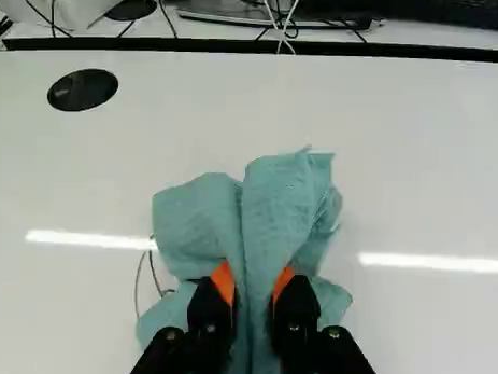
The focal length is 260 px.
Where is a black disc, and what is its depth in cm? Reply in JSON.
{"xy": [83, 91], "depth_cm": 32.7}
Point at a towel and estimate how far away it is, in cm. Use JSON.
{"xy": [292, 194], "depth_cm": 16.4}
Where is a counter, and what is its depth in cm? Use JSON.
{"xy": [458, 178], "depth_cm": 26.4}
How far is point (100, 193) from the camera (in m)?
0.249
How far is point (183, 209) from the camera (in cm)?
19.9
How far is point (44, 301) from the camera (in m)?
0.197
